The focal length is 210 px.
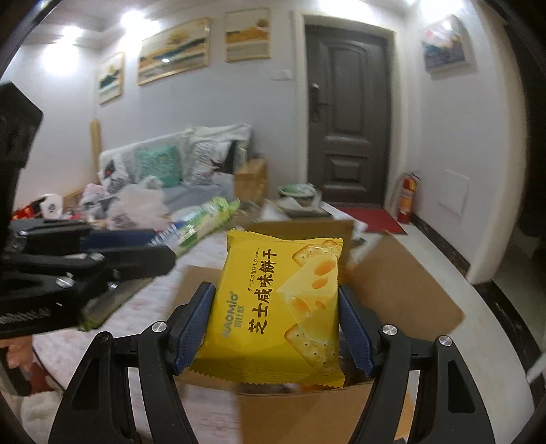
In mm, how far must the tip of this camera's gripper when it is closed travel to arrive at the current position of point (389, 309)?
131

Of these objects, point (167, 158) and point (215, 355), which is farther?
point (167, 158)

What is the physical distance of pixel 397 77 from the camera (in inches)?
52.83

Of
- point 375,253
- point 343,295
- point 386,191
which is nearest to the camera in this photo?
point 343,295

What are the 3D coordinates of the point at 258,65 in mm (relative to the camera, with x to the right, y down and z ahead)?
(-123, -1449, 1391)

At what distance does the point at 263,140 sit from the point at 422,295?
178.5 centimetres

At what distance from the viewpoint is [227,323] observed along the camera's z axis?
0.097 meters

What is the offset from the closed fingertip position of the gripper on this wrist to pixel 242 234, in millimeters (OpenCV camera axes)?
(-21, -35, 7)

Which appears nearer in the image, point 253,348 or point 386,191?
point 253,348

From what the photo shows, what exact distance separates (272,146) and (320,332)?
181.6cm

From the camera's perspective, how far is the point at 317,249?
0.126 metres

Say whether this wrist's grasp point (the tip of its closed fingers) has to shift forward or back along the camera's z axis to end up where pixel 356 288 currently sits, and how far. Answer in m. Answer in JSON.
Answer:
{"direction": "forward", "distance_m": 0.103}

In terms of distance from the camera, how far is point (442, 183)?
1236mm

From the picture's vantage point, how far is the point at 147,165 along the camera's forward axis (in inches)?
61.42

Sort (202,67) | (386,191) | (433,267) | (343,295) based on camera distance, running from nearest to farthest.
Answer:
1. (343,295)
2. (433,267)
3. (202,67)
4. (386,191)

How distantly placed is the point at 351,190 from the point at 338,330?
7.234ft

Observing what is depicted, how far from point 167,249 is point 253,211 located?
22.87 inches

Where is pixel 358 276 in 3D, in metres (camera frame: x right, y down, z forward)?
(0.105, 0.054, 0.239)

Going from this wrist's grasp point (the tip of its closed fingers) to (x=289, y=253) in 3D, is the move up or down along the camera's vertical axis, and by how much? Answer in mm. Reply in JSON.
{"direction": "up", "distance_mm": 24}

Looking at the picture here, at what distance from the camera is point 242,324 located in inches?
3.82

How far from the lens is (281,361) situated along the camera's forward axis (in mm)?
86

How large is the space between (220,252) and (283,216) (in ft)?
0.614

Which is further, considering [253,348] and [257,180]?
[257,180]

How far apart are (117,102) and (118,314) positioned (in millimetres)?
2402

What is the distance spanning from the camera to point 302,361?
0.086 metres

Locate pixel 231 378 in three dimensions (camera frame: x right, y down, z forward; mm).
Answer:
(-21, 74, 86)

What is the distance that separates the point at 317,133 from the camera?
184.0 centimetres
